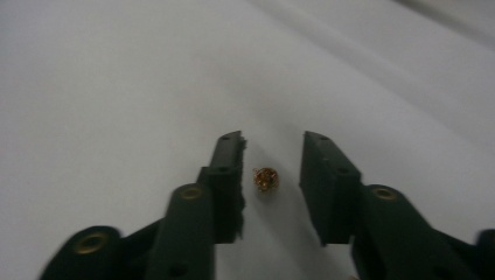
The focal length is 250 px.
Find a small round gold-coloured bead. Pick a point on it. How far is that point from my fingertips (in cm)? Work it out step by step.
Where the fingertips would meet: pixel (267, 154), depth: about 11.2 cm
Small round gold-coloured bead: pixel (265, 179), depth: about 12.5 cm
Ahead = object depth - fingertip depth = 12.5 - 11.2 = 1.3 cm
Right of the fingertips: about 0.0 cm
Down from the fingertips: about 1.3 cm
Total distance = sqrt(ahead^2 + right^2 + down^2) = sqrt(1.3^2 + 0.0^2 + 1.3^2) = 1.8 cm
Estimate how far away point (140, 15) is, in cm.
18.4
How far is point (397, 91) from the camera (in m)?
0.148
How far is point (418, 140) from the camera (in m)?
0.136
